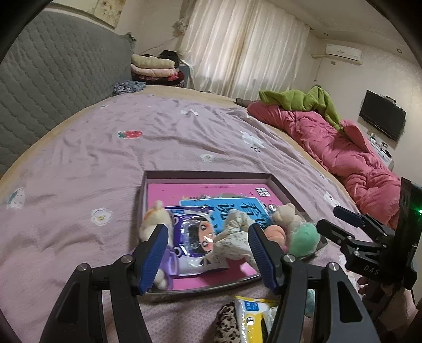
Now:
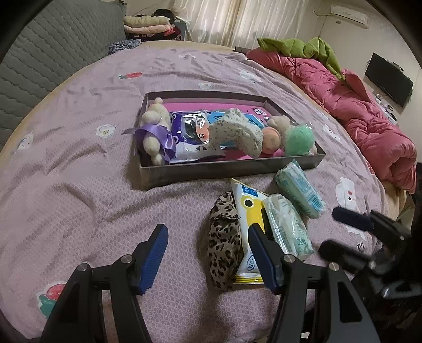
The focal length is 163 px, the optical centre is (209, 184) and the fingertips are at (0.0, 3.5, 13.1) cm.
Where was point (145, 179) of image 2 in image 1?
[150, 298]
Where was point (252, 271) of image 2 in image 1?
out of view
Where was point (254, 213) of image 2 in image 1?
[254, 330]
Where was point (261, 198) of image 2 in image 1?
[262, 310]
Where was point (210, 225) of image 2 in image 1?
[213, 336]
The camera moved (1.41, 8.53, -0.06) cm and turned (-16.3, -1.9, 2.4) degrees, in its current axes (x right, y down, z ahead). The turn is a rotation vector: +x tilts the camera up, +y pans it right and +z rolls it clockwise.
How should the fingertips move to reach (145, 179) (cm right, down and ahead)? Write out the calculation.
Match in image 1: (150, 298)
Lens distortion: too large to triangulate
Depth by eye ~ 16.3 cm
Right of the camera ~ -6.7 cm
Down from the camera ~ -0.6 cm
From the fingertips = (right, down, depth) - fingertips = (-6.7, -0.6, 16.3) - (0.0, 3.5, 13.1) = (-6.7, -4.1, 3.2) cm
Is that point where the fingertips would close? no
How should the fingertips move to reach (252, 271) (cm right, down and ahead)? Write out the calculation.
Match in image 1: out of view, so can't triangulate
Depth by eye ~ 12.3 cm
Right of the camera ~ 3.8 cm
Down from the camera ~ 7.5 cm
From the fingertips = (right, down, depth) - fingertips = (3.8, 7.5, 12.3) - (0.0, 3.5, 13.1) = (3.8, 4.0, -0.8) cm
Is that point where the fingertips would close? no
